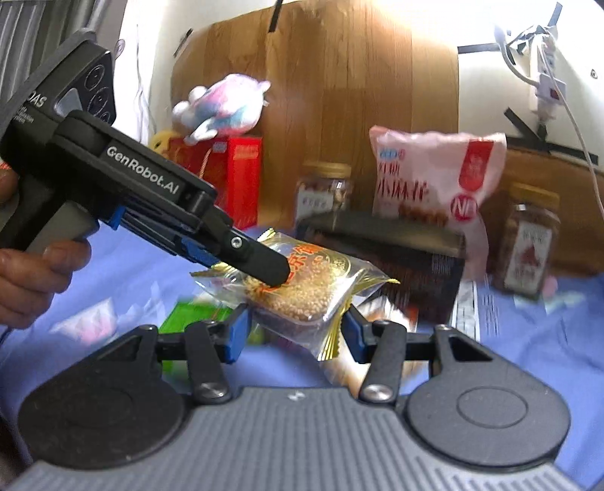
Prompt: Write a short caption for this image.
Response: Two grippers meet at a wrapped snack above a cluttered table.

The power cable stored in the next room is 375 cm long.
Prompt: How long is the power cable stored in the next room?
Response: 375 cm

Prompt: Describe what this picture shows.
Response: A gripper's-eye view of a table with a blue cover, where a hand-held gripper reaches in from the left to a clear snack packet, with jars, bags, boxes and a plush toy behind.

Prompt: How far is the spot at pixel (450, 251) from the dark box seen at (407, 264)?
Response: approx 4.8 cm

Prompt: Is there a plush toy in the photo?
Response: Yes, there is.

